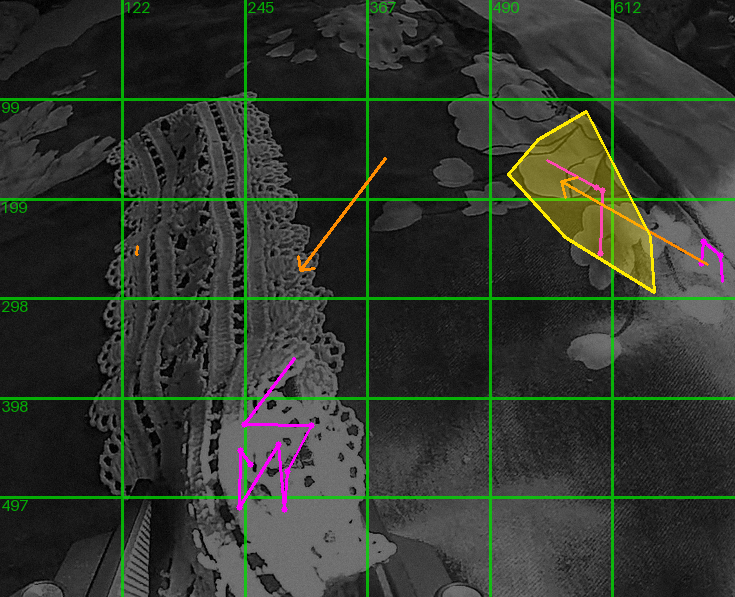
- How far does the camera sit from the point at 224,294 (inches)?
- 5.1 inches
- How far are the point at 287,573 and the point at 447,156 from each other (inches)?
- 6.3 inches
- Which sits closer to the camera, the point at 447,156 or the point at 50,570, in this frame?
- the point at 50,570
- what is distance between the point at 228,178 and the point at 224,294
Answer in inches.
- 2.5 inches
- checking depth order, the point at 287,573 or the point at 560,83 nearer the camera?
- the point at 287,573
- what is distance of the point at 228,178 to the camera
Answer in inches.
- 6.9 inches
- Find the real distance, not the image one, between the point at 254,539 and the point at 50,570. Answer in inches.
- 2.6 inches
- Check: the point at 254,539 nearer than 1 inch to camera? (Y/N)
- N
